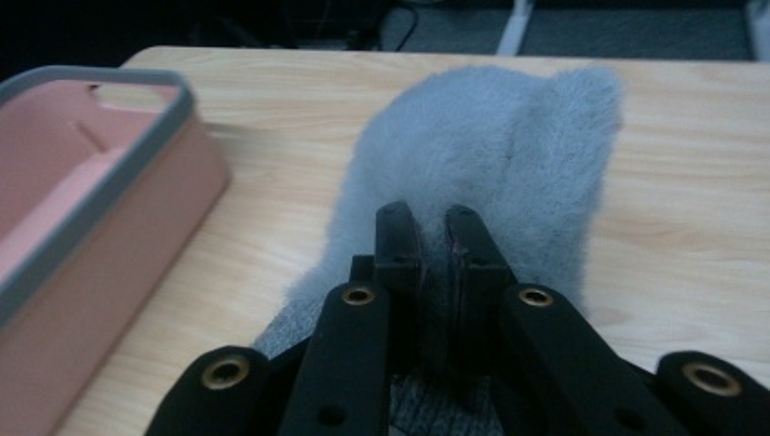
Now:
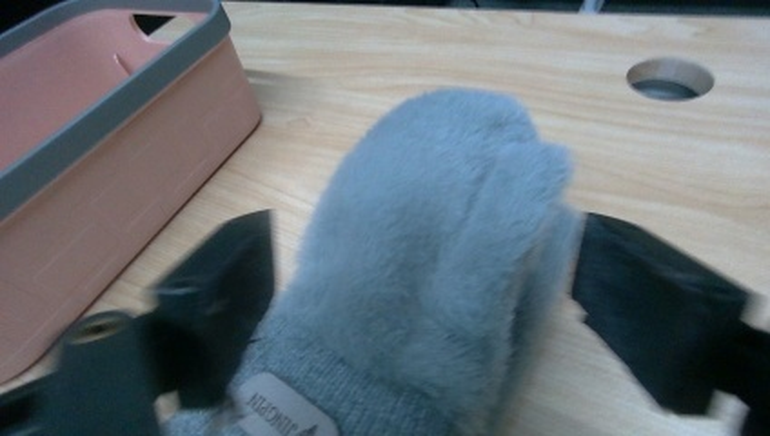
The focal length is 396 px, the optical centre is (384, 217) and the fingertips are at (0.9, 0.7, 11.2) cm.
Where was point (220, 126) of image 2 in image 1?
[195, 191]
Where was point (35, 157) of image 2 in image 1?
[36, 259]
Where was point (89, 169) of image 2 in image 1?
[83, 258]
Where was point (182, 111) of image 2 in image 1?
[161, 187]
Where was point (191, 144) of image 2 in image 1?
[170, 214]
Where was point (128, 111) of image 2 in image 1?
[114, 199]
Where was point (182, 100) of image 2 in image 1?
[160, 177]
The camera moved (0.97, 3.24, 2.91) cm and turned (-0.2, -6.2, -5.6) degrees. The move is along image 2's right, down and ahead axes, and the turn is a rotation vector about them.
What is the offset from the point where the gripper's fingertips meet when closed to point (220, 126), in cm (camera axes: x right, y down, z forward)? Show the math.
Same point in image 1: (195, 191)
Lens distortion: small
With the camera's turn undone = (195, 191) rotated by (0.2, 6.2, 5.6) degrees = (248, 175)
Parallax in y = 175 - 126 = 49 px
Pixels from centre = 175 - 217 = -42 px
Depth = (focal length × move down - pixels from centre × move ahead) / parallax = (396 × 3.24 - (-42) × 2.91) / 49 = (1283.04 - (-122.22)) / 49 = 1405.26 / 49 = 28.7 cm
Right of the camera = (x - centre x) × depth / focal length = (220 - 384) × 28.7 / 396 = -11.9 cm
Down from the camera = (y - centre y) × depth / focal length = (126 - 217) × 28.7 / 396 = -6.6 cm
From the fingertips = (right, down, depth) - fingertips = (-11.9, -6.6, 28.7) - (0.9, 0.7, 11.2) = (-12.8, -7.3, 17.5) cm
Between the fingers? no
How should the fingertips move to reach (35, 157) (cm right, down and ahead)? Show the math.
Same point in image 1: (36, 259)
Lens distortion: small
With the camera's turn undone = (36, 259) rotated by (0.2, 6.2, 5.6) degrees = (104, 225)
Parallax in x = 104 - 35 = 69 px
Pixels from centre = 104 - 384 = -280 px
Depth = (focal length × move right - pixels from centre × move ahead) / parallax = (396 × 0.97 - (-280) × 2.91) / 69 = (384.12 - (-814.8)) / 69 = 1198.92 / 69 = 17.4 cm
Right of the camera ≈ -15.5 cm
Down from the camera ≈ -2.7 cm
From the fingertips = (right, down, depth) - fingertips = (-15.5, -2.7, 17.4) - (0.9, 0.7, 11.2) = (-16.4, -3.4, 6.2) cm
Between the fingers? no
